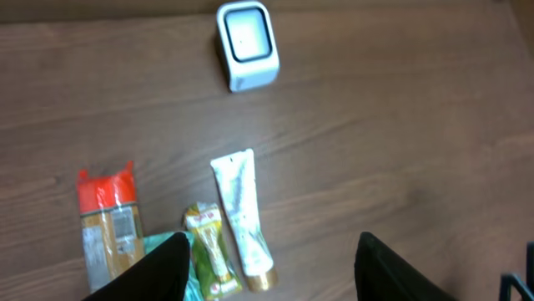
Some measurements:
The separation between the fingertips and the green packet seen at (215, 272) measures 0.33 m.
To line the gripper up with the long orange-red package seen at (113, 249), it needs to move 0.21 m left.
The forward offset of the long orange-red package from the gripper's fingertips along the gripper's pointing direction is 0.19 m.
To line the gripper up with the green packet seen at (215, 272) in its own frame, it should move 0.07 m left and 0.25 m down.
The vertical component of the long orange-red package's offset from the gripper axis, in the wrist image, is 0.20 m down.
